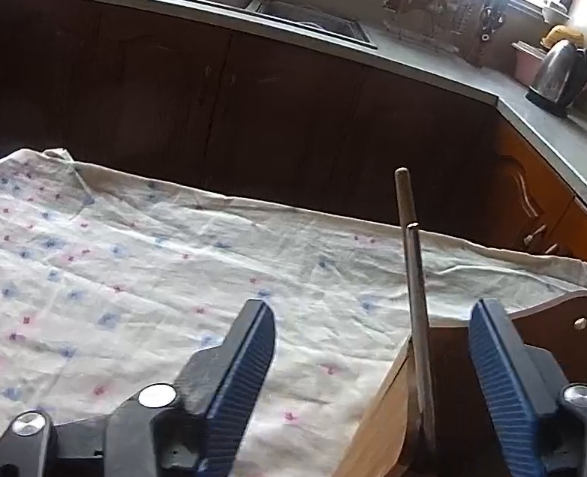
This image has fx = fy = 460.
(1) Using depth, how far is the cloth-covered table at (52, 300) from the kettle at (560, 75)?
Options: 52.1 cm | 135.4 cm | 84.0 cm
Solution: 135.4 cm
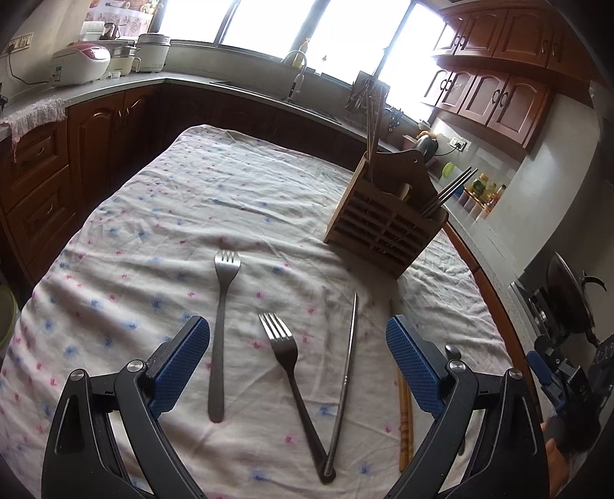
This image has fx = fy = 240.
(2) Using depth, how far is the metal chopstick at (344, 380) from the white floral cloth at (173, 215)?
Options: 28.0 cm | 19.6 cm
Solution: 28.0 cm
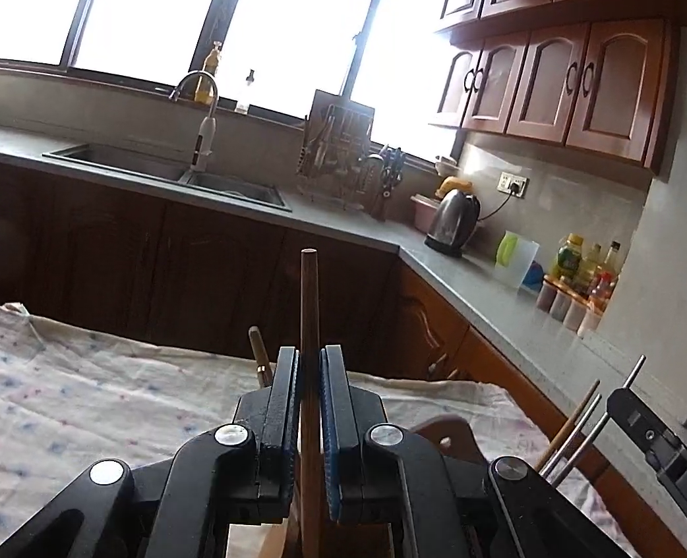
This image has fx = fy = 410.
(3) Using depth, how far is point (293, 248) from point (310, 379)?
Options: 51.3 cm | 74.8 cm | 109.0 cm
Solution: 109.0 cm
